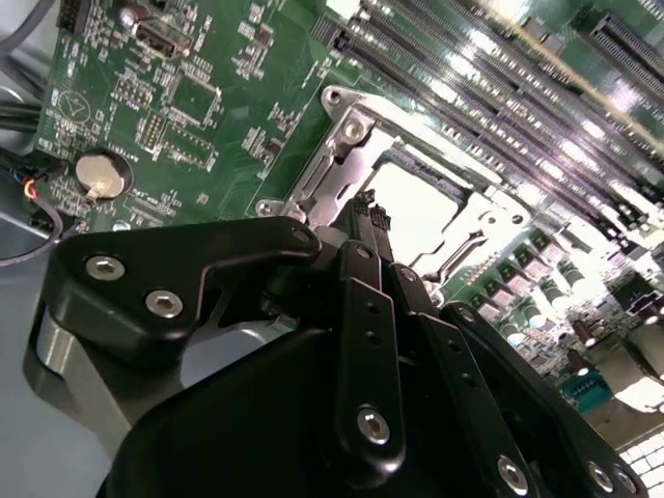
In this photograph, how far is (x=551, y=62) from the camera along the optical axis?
14.3cm

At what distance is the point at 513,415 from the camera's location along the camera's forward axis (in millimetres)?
97

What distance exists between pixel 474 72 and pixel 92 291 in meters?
0.137

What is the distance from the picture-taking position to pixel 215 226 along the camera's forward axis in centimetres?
10.0

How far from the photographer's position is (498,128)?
0.155 m

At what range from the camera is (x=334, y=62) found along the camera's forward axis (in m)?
0.148

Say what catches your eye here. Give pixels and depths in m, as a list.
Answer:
- cpu [414, 214]: 0.171 m

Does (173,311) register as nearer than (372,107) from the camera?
Yes

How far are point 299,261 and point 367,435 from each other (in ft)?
0.178

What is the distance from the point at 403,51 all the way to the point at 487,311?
12.5 cm

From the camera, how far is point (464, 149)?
0.161 meters

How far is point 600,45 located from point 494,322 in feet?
0.428

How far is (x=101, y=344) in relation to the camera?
7.0cm

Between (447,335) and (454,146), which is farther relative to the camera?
(454,146)

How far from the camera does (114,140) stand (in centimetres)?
16.7

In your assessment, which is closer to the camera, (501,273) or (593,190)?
(593,190)

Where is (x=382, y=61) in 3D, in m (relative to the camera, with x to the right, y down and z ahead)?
(0.018, -0.064, 0.143)

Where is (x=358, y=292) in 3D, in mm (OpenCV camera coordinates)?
(7, 11, 99)
